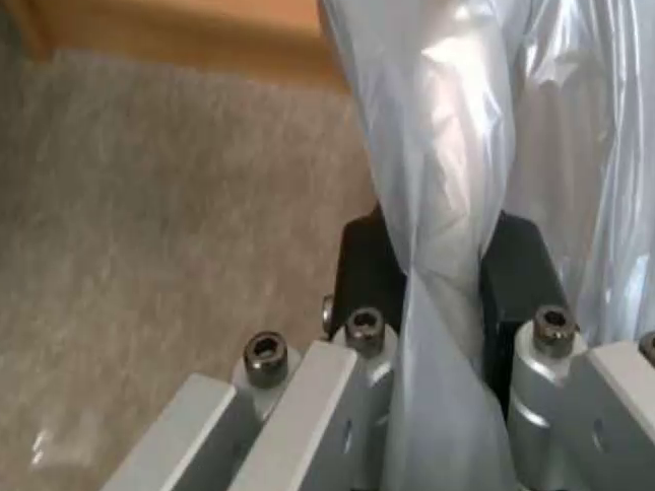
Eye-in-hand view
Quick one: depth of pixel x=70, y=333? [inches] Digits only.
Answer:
14.6
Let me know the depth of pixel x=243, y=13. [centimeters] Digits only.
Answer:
38.8
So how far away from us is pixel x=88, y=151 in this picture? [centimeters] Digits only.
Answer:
41.1
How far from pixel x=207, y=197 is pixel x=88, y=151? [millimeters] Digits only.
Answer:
97
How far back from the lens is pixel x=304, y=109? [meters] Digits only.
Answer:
0.434
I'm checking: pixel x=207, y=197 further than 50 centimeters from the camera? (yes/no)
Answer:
no
